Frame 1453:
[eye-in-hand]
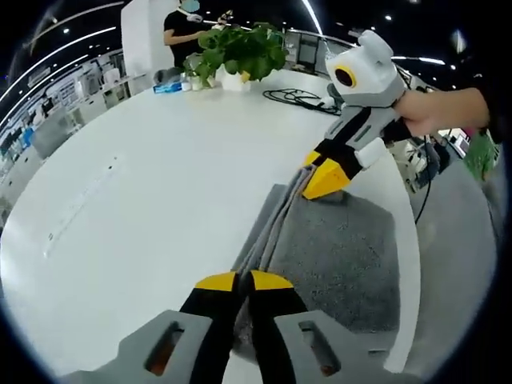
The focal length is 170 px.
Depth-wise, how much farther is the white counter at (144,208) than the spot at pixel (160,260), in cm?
4.2 cm
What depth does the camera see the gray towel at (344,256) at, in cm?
13.6 cm
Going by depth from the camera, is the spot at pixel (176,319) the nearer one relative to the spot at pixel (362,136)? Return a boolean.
True
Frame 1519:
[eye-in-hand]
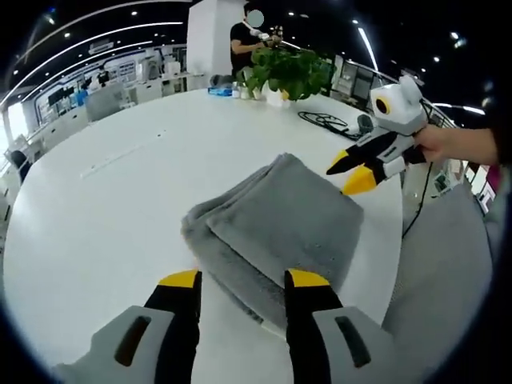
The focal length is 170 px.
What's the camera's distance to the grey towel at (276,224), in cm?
17.2 cm
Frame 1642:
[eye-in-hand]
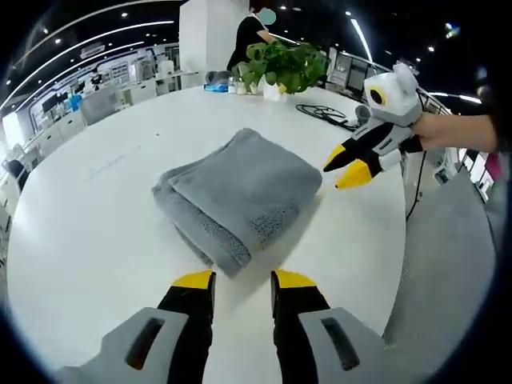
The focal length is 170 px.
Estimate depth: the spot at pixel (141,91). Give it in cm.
170.7 cm
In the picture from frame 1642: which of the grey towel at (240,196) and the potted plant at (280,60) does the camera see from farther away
The potted plant
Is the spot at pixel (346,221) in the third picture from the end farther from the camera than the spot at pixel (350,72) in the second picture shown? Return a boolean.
False
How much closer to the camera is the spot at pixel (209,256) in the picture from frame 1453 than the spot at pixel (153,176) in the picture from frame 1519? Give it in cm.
10.2 cm
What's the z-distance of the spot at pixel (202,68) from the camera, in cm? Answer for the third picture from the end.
44.5 cm
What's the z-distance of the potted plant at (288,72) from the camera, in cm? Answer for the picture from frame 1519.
51.5 cm
